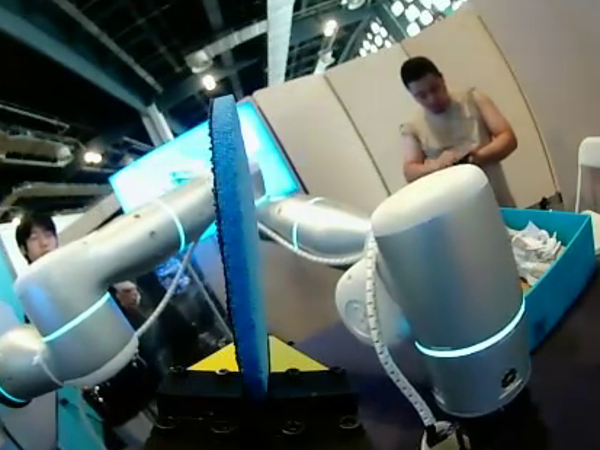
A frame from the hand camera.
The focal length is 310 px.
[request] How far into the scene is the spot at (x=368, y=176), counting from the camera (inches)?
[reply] 88.9 inches
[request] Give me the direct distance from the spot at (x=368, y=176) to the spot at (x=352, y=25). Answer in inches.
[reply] 185.0 inches
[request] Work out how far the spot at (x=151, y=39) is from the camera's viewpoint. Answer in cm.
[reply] 385.4 centimetres
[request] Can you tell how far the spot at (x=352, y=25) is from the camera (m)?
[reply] 5.171 metres
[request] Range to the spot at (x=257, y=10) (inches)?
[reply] 168.8 inches
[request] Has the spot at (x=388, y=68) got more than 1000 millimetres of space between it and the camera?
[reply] yep
